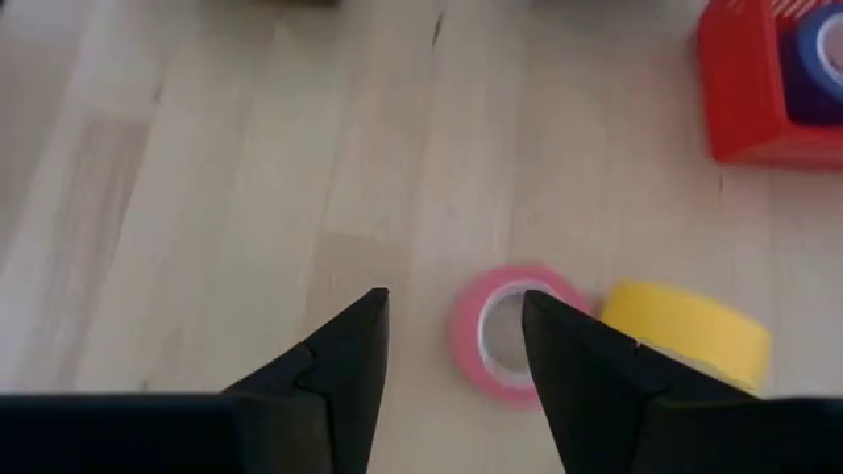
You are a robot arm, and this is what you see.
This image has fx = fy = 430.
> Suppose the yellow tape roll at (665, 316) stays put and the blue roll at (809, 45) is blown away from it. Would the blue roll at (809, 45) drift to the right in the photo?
yes
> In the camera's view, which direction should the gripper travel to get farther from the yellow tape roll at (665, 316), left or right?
left
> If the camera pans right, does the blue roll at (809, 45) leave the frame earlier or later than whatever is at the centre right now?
later
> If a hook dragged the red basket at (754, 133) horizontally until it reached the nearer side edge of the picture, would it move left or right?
right
